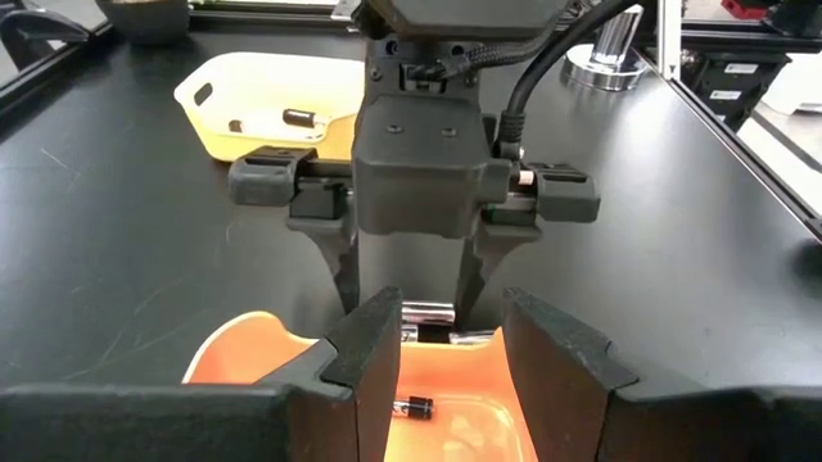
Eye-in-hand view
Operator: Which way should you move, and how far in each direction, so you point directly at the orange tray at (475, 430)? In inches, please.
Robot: 1 to the right; 4 down
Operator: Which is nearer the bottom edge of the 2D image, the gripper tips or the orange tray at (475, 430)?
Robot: the orange tray at (475, 430)
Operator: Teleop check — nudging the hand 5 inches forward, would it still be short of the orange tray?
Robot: nope
